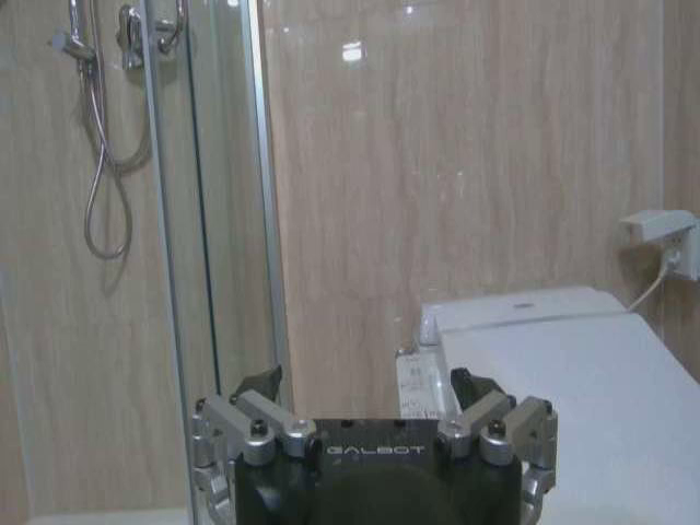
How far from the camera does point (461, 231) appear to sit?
97.4cm

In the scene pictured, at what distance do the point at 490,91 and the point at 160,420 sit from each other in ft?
3.919

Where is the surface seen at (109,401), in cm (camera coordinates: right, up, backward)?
(-73.1, -31.1, -106.5)

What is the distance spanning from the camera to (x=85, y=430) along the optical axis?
1.069 m

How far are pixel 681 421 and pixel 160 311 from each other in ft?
3.902

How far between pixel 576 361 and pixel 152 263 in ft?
3.576

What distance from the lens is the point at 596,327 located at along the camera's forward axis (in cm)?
63.3

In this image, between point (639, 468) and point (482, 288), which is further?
point (482, 288)

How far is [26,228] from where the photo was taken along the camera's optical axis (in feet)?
3.518

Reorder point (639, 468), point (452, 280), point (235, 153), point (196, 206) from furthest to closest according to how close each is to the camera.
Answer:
point (452, 280) → point (235, 153) → point (196, 206) → point (639, 468)

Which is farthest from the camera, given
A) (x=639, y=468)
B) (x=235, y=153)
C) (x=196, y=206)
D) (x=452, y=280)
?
(x=452, y=280)

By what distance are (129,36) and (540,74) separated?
1.100 meters

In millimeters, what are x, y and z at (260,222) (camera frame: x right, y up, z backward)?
(-248, 88, -968)

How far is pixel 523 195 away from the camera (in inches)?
37.76

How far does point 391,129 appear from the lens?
3.239ft

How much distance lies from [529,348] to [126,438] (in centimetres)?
112.8

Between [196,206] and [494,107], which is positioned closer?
[196,206]

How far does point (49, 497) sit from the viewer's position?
41.27 inches

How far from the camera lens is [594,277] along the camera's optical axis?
0.938 meters

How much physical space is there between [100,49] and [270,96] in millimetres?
496

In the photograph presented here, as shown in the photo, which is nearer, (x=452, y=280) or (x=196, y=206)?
(x=196, y=206)

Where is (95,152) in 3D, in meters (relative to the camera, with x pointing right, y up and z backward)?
(-0.760, 0.251, -1.047)

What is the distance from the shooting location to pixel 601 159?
93.5cm
